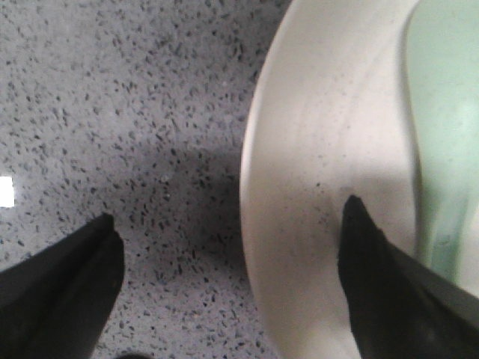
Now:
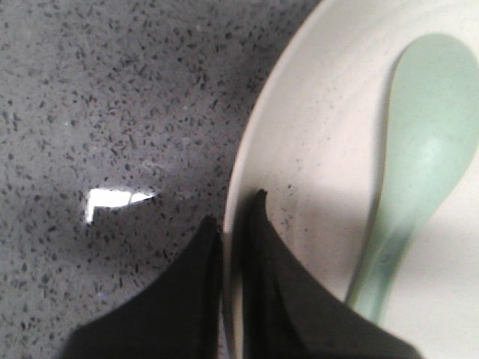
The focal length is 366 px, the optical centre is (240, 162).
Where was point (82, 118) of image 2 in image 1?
[125, 106]
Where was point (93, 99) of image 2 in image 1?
[134, 86]
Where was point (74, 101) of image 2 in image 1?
[116, 90]
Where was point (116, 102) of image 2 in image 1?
[155, 86]
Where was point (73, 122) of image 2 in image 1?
[117, 111]
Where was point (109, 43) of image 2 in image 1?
[143, 25]
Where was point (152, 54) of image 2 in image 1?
[185, 31]
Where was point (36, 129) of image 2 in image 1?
[84, 122]
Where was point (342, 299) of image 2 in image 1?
hidden
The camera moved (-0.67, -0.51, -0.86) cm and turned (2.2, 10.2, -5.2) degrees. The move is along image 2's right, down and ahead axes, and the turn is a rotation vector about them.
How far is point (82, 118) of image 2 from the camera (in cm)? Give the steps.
Match in image 1: (125, 106)
Lens distortion: small
Without the rotation = (125, 106) rotated by (-2.2, -10.2, 5.2) degrees = (55, 103)
Parallax in x = 55 - 82 = -27 px
Pixels from centre = 55 - 240 = -185 px
Depth = (focal length * move right - pixels from centre * move ahead) / parallax = (366 * (-0.67) - (-185) * (-0.86)) / (-27) = (-245.22 - 159.1) / (-27) = -404.32 / (-27) = 15.0 cm
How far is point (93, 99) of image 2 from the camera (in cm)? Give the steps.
Match in image 1: (134, 86)
Lens distortion: small
Without the rotation = (134, 86) rotated by (-2.2, -10.2, 5.2) degrees = (67, 83)
Parallax in x = 67 - 93 = -26 px
Pixels from centre = 67 - 240 = -173 px
Depth = (focal length * move right - pixels from centre * move ahead) / parallax = (366 * (-0.67) - (-173) * (-0.86)) / (-26) = (-245.22 - 148.78) / (-26) = -394 / (-26) = 15.2 cm
